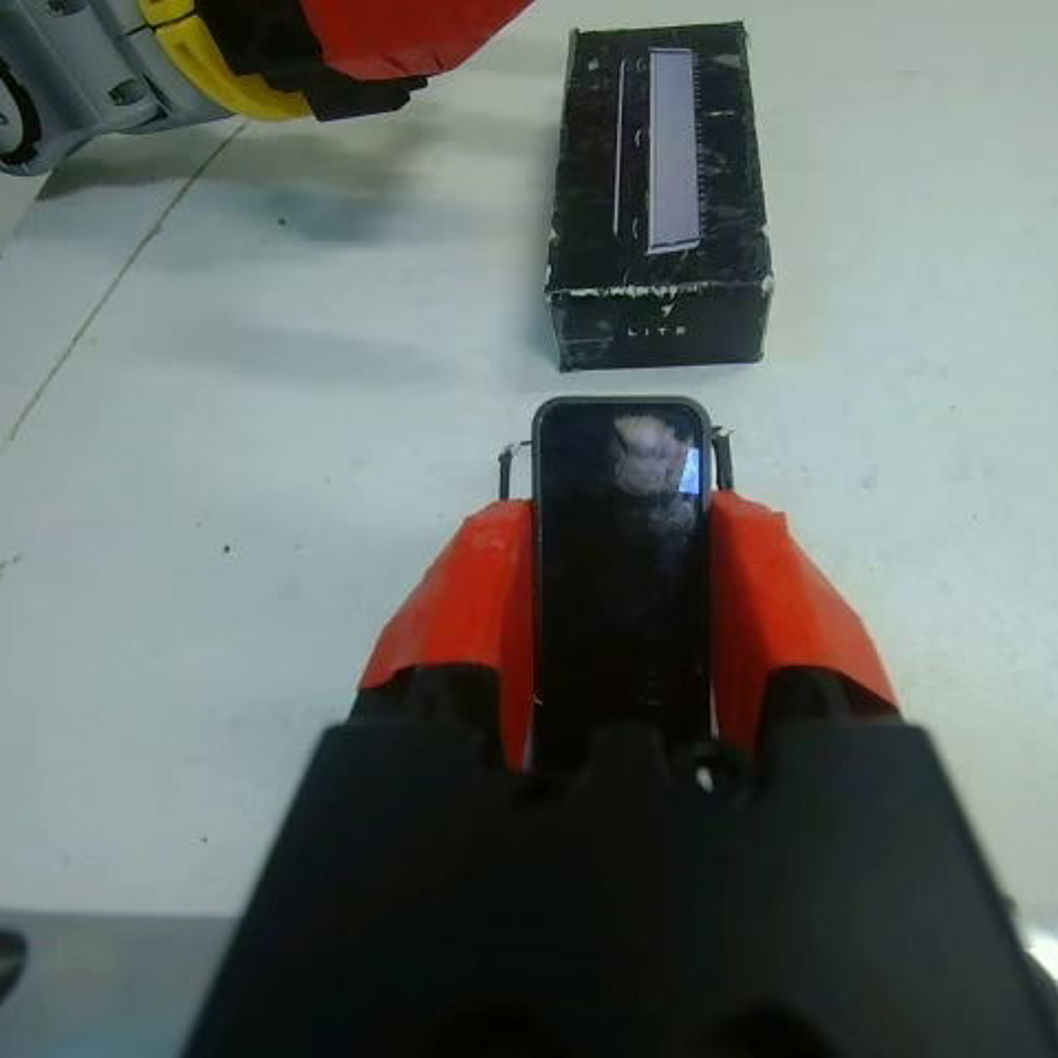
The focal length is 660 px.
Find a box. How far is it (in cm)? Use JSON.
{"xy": [662, 254], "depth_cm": 15.6}
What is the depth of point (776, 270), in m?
0.182
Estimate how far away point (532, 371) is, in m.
0.176
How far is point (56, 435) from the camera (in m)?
0.185
